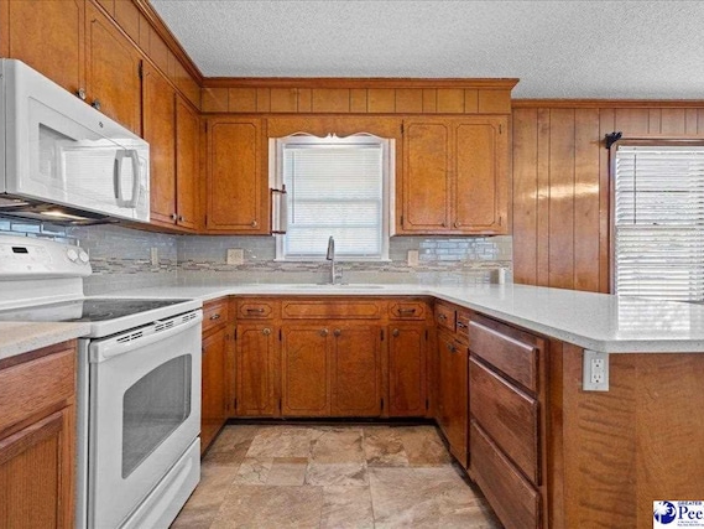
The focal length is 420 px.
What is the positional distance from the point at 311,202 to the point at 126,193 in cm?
171

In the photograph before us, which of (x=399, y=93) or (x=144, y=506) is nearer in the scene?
(x=144, y=506)

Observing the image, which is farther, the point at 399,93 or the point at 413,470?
the point at 399,93

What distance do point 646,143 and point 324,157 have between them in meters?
2.73

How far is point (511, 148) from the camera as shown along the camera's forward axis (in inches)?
140

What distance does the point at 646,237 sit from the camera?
3.68m

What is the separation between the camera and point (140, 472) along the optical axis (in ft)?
4.66

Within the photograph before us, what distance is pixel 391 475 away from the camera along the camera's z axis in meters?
2.15

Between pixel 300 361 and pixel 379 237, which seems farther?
pixel 379 237

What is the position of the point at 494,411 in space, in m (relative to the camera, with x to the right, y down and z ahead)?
(0.55, 0.57, 1.65)

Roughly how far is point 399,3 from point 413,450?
8.01 feet

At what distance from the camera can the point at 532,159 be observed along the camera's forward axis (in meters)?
3.59

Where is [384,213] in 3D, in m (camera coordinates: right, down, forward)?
(0.25, -0.40, 3.36)

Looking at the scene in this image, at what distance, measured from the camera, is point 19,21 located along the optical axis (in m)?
1.33

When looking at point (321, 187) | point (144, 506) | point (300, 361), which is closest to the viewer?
point (144, 506)

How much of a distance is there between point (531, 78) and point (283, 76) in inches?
71.9

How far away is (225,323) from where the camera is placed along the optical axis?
264 cm

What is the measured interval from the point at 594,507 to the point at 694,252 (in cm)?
349

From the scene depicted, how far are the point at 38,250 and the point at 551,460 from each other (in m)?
1.99

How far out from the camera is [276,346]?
2749mm

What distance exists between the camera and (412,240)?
11.1ft

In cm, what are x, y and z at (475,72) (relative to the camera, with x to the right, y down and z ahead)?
(87, -136, 302)

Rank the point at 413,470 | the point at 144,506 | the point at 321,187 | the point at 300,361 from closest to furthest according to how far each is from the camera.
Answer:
1. the point at 144,506
2. the point at 413,470
3. the point at 300,361
4. the point at 321,187
